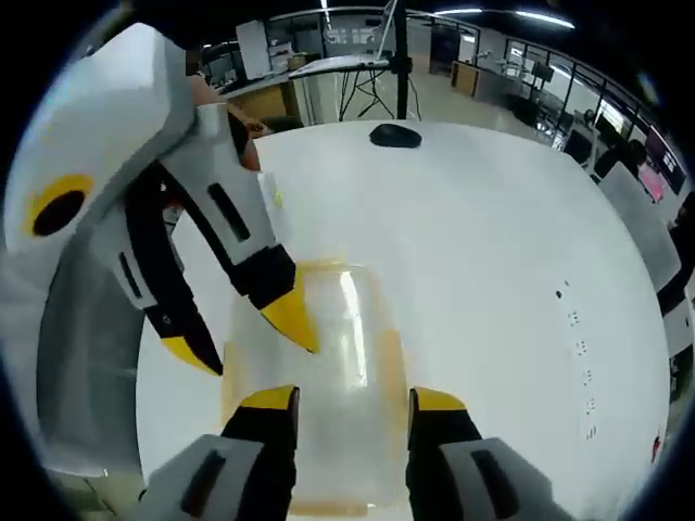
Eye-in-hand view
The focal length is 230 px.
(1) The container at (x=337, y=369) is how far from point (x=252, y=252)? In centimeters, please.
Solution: 14.9 centimetres.
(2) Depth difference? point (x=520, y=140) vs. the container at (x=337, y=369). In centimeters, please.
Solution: 24.4 centimetres.
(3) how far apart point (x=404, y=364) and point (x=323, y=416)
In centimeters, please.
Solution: 8.9 centimetres.
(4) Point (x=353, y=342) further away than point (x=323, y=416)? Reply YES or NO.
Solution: YES.
